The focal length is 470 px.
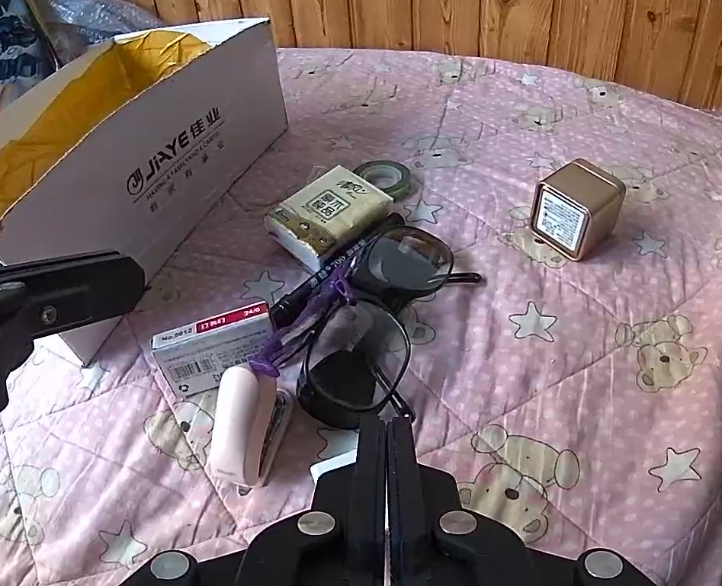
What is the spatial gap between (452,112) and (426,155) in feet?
0.302

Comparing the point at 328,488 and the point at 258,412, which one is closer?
the point at 328,488

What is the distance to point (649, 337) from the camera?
253 millimetres

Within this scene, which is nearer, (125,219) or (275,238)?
(125,219)

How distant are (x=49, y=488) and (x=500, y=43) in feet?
2.126

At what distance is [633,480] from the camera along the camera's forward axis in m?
0.194

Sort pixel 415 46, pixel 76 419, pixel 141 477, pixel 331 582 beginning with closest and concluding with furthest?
pixel 331 582, pixel 141 477, pixel 76 419, pixel 415 46

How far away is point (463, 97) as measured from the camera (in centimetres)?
47.1

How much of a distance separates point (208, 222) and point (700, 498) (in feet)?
1.245

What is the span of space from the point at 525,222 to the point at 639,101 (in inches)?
11.49

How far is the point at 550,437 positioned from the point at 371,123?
13.45 inches

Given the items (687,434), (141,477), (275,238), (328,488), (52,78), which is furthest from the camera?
(52,78)

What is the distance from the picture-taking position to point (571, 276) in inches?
11.45

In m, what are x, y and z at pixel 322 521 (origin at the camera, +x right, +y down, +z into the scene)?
(-0.007, 0.040, 0.076)

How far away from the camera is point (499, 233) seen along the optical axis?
32.3 centimetres

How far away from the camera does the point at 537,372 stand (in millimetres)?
246

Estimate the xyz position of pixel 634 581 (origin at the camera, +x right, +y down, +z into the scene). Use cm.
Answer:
(4.3, 4.6, 5.5)

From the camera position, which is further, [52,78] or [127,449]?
[52,78]

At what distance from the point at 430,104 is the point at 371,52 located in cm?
16.8

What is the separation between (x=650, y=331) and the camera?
255 millimetres

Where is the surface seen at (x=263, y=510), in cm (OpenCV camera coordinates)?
(-4.9, 10.6, 20.8)

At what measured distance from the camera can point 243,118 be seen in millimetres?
378

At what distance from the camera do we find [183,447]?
0.234 metres
